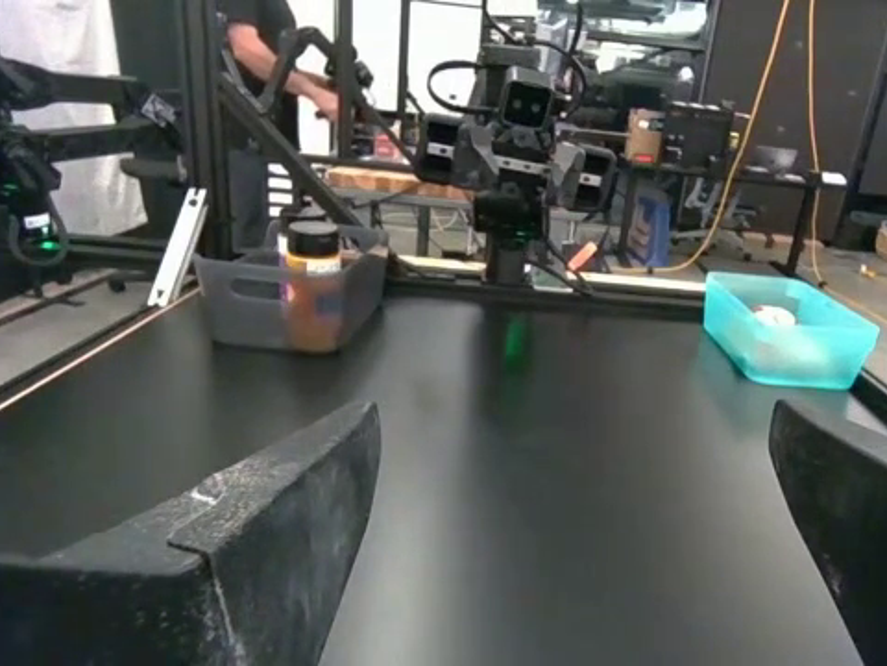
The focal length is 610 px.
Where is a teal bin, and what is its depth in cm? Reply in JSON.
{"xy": [808, 354], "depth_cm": 58.0}
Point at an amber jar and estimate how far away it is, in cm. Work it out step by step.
Pixel: (311, 237)
Edges: (312, 221), (312, 352)
Apparent size = 352 - 221 = 131 px
True size ≈ 11.8 cm
Depth = focal length * true size / apparent size = 610 * 11.8 / 131 = 54.9 cm
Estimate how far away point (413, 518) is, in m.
0.356
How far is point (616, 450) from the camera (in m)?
0.453
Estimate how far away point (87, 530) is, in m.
0.320
